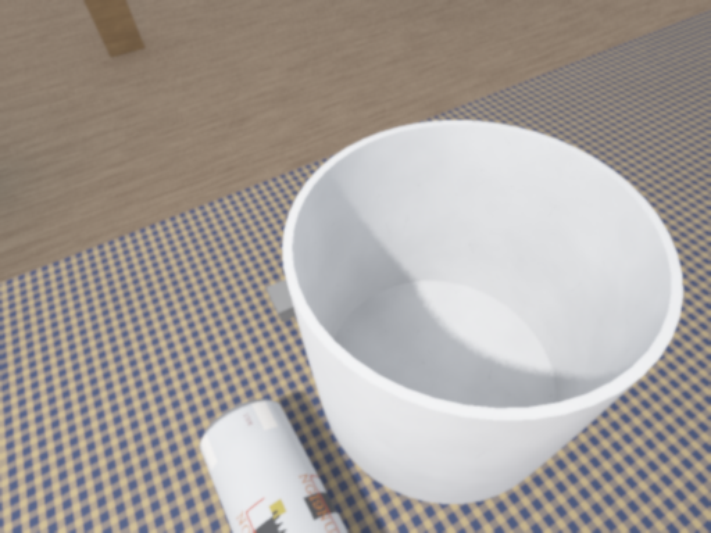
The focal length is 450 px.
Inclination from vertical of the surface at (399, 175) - 0 deg
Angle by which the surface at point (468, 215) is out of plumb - 1 deg
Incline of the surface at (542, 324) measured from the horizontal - 89 deg
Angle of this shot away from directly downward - 38 deg
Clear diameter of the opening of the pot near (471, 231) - 6.6 inches
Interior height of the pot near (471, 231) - 5.9 inches
